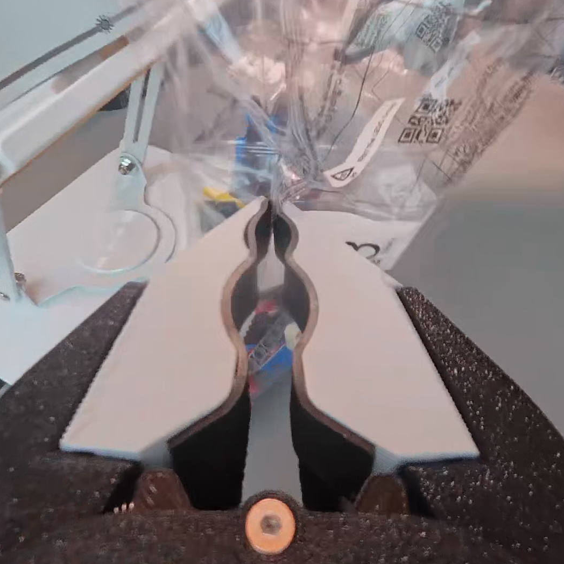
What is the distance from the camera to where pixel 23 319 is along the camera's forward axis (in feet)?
0.932

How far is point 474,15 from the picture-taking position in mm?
157

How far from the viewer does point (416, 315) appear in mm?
90

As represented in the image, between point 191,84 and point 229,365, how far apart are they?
0.398 feet

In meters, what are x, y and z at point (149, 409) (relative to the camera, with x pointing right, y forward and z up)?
(-0.021, 0.071, -0.020)

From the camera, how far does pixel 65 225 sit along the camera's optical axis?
333 millimetres

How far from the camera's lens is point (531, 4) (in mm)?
118

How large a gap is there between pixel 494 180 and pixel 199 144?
0.328 metres

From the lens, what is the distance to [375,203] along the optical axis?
0.160 metres

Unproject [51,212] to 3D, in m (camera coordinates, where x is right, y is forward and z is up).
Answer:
(-0.184, 0.340, 0.057)

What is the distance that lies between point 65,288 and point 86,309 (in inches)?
0.88

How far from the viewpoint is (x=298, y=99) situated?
0.479 ft

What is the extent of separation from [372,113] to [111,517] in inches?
5.58

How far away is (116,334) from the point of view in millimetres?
84

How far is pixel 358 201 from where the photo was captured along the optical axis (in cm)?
15.9

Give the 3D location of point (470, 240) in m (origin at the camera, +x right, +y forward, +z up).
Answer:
(0.149, 0.345, 0.035)
